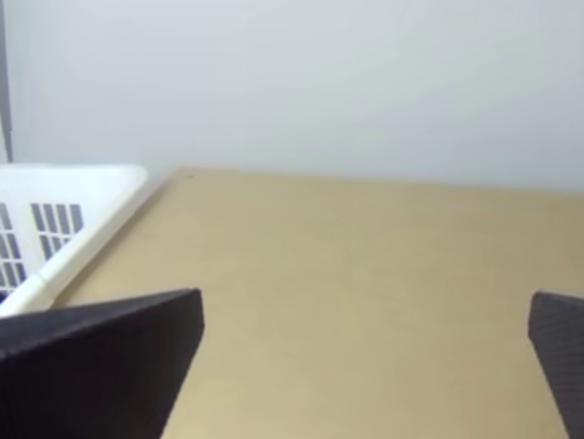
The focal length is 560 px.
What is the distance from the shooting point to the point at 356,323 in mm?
366

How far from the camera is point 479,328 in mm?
354

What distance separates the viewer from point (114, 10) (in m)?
0.69

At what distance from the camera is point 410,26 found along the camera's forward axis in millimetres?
614

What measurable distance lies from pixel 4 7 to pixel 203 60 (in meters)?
0.36

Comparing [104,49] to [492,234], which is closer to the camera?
[492,234]

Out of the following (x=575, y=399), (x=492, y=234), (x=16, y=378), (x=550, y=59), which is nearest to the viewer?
(x=16, y=378)

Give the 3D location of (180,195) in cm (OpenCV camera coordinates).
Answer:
(-11.2, -2.3, 55.1)

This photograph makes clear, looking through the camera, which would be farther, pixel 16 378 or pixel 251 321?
pixel 251 321

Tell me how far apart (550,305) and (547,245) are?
385 mm

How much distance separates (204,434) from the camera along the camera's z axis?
0.28 m

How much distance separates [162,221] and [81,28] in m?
0.39

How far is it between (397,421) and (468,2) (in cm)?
49.0

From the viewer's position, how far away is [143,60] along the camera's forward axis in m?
0.71

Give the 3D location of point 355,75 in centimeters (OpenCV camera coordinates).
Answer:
(7.5, -17.3, 65.4)

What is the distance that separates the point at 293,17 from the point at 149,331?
0.61 meters

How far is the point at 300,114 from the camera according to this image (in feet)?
2.27

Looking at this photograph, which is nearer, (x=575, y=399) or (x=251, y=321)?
(x=575, y=399)

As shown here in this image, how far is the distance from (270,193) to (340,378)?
0.27m

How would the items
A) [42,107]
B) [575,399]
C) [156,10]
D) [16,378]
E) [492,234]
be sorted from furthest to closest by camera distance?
[42,107], [156,10], [492,234], [575,399], [16,378]

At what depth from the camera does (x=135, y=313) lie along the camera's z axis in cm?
8.4

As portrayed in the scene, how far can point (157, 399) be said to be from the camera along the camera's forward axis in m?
0.09

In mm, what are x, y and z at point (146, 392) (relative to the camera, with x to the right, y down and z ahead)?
(-25, 29, 88)
